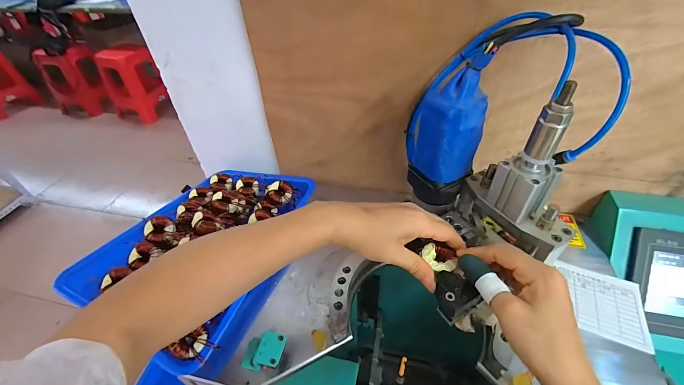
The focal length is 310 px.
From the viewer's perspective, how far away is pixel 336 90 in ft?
1.564

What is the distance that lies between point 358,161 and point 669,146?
0.441 m

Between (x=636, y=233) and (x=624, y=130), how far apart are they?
0.502 feet

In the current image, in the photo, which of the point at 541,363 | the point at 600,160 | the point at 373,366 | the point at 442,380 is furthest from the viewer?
the point at 442,380

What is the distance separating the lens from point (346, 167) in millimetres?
594

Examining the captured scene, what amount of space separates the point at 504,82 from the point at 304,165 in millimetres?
363

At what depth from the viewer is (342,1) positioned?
0.392 meters

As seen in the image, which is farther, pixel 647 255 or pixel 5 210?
pixel 5 210

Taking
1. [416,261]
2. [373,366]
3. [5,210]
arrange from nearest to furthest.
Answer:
[416,261] → [373,366] → [5,210]

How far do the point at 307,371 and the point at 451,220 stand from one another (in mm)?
376

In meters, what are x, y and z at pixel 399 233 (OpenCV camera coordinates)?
(0.056, 0.039, 0.302)

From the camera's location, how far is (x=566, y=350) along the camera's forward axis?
0.238m

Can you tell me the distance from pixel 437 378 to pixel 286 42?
1.091 meters

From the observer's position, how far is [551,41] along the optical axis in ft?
1.195

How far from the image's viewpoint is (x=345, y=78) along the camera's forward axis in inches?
17.98

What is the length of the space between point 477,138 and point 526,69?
0.137 m

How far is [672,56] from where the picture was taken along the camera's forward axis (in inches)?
13.97

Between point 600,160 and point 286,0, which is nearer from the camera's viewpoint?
point 286,0

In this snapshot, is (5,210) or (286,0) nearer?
(286,0)

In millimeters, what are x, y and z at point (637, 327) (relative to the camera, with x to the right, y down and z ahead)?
(366, 168, 385)

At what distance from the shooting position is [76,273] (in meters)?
0.434

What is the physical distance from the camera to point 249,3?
0.415 m

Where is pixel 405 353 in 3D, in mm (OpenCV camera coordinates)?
(219, 556, 1071)
